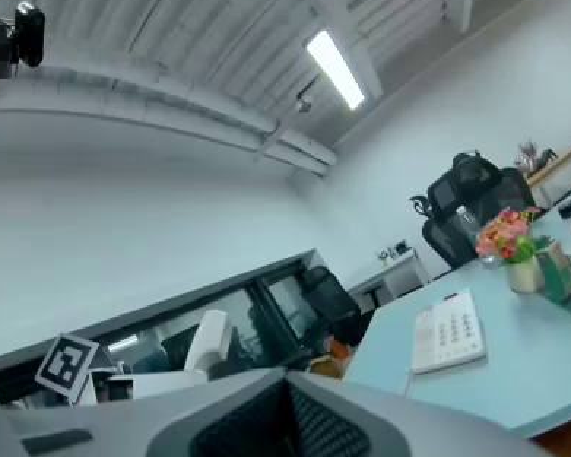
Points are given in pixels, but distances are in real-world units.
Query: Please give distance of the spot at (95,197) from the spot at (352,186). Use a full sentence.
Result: From the spot at (95,197) to the spot at (352,186) it is 10.3 ft.
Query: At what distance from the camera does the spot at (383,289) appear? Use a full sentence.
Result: In camera coordinates, the spot at (383,289) has a depth of 9.8 ft.
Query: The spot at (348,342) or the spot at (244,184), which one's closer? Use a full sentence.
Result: In this photo, of the spot at (244,184) and the spot at (348,342), the one closer to the camera is the spot at (348,342).
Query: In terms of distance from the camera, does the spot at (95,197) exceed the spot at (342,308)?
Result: No
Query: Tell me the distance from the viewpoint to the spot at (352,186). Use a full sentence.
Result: In this image, the depth of the spot at (352,186) is roughly 10.9 ft.
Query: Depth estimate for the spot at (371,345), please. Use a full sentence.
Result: In this image, the depth of the spot at (371,345) is roughly 2.2 ft.
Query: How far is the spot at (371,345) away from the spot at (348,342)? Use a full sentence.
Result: distance from the spot at (371,345) to the spot at (348,342) is roughly 4.2 ft
